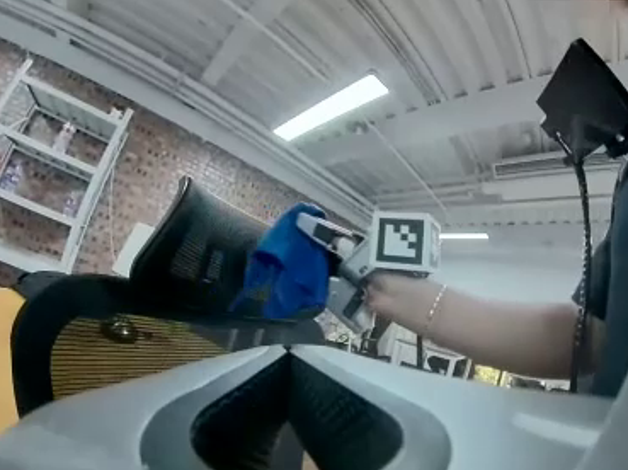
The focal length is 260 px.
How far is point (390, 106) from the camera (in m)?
2.31
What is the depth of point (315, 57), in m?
2.03
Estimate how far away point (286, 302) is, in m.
0.36
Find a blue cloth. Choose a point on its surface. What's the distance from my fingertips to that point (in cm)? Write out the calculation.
Where the fingertips would meet: pixel (295, 334), depth: about 11.0 cm
Blue cloth: pixel (288, 263), depth: about 35.6 cm
Ahead = object depth - fingertip depth = 35.6 - 11.0 = 24.6 cm
Right of the fingertips: about 0.6 cm
Down from the fingertips: about 1.2 cm
Total distance = sqrt(ahead^2 + right^2 + down^2) = sqrt(24.6^2 + 0.6^2 + 1.2^2) = 24.6 cm
